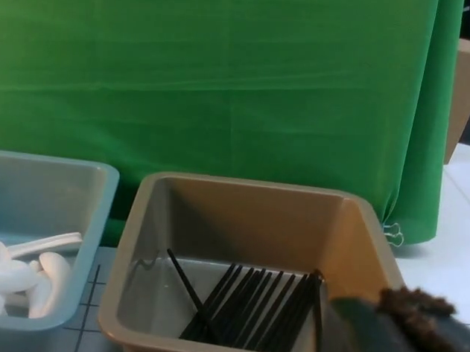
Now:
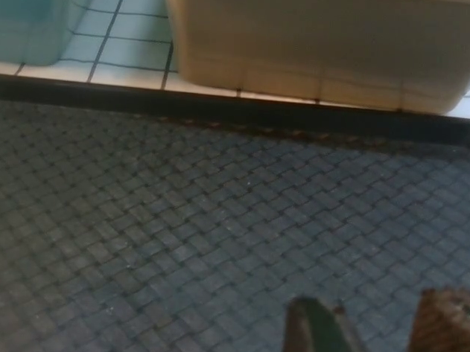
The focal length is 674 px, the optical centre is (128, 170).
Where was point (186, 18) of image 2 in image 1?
out of view
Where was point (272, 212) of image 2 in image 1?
out of view
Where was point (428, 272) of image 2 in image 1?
out of view
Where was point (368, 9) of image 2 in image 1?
out of view
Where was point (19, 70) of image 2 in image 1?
out of view
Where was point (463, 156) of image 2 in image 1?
out of view
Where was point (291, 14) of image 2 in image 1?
out of view
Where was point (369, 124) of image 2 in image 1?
out of view
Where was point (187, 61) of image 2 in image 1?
out of view
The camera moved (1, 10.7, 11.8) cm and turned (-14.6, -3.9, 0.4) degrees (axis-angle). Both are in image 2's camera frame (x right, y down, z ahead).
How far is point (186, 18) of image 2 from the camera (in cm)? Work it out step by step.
Match in image 1: out of view, so can't triangulate
Estimated depth ~ 39.5 cm
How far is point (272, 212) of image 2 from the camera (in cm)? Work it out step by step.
Match in image 1: out of view, so can't triangulate
Estimated depth ~ 34.1 cm
